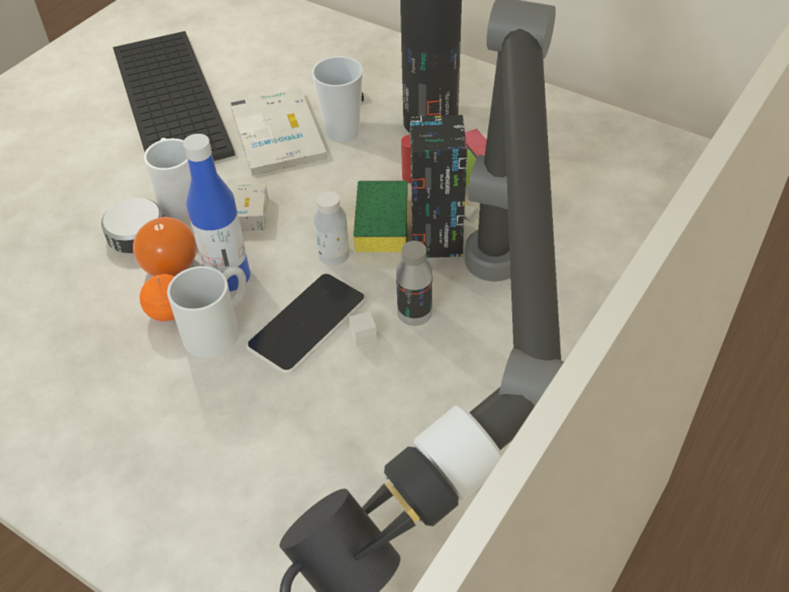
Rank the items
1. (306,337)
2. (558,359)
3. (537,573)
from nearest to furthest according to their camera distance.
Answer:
(537,573)
(558,359)
(306,337)

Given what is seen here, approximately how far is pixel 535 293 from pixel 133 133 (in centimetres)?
83.9

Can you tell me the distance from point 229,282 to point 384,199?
246 millimetres

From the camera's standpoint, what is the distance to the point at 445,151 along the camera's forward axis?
1106 mm

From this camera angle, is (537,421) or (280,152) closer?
(537,421)

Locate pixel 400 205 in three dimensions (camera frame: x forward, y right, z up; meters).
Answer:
(1.265, 0.009, 0.126)

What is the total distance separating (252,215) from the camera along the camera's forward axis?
4.173 feet

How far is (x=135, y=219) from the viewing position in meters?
1.263

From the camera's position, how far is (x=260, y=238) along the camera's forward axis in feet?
4.205

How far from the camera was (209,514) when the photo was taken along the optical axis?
99.8 centimetres

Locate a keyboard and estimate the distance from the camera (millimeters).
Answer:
(170, 93), 1486 millimeters

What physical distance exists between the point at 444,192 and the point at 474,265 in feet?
0.367

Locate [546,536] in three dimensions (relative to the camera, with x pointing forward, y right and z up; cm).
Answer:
(71.1, 12.0, -18.9)

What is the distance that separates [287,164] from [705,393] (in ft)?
4.364

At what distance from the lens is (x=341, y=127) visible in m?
1.392

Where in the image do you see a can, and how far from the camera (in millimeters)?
(127,221), 1260 millimeters

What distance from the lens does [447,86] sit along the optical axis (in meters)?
1.352

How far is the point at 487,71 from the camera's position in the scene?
5.025ft

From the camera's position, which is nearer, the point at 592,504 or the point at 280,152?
the point at 592,504
